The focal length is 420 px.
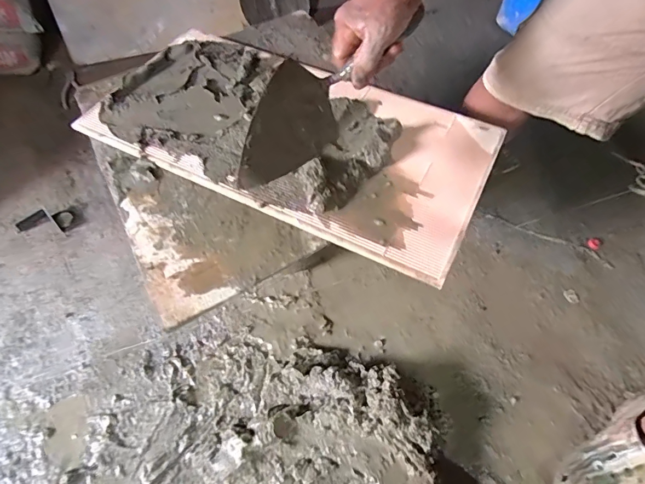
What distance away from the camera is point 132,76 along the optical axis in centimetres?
69.7

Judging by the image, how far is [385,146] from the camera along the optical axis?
0.587 metres

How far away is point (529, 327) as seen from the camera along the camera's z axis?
84.6 centimetres

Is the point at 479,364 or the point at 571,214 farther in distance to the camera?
the point at 571,214

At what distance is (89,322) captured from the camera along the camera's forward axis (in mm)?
855

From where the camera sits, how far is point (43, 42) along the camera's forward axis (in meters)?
1.280

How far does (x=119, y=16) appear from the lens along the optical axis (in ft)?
4.221

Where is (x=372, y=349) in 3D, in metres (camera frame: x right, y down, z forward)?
(0.098, 0.208, 0.813)

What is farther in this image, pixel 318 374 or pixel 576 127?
pixel 318 374

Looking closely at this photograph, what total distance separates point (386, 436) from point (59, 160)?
104.9cm

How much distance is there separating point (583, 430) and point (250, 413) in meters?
0.574

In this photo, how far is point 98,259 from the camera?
942 millimetres

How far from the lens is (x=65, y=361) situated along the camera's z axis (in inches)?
31.90

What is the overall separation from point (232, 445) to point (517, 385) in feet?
1.700

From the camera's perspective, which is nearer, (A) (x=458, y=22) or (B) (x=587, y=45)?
(B) (x=587, y=45)

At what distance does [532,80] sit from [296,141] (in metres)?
0.360

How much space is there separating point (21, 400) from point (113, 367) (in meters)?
0.165

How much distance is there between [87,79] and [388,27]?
1.352m

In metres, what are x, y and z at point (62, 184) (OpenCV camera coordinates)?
(-0.658, -0.146, 1.056)

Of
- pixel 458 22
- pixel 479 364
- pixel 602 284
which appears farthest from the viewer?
pixel 458 22

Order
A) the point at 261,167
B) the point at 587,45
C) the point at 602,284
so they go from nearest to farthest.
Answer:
1. the point at 261,167
2. the point at 587,45
3. the point at 602,284

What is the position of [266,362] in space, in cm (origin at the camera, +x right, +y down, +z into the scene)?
(-10.6, 23.0, 79.6)

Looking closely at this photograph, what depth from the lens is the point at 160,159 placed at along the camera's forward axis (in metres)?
0.615
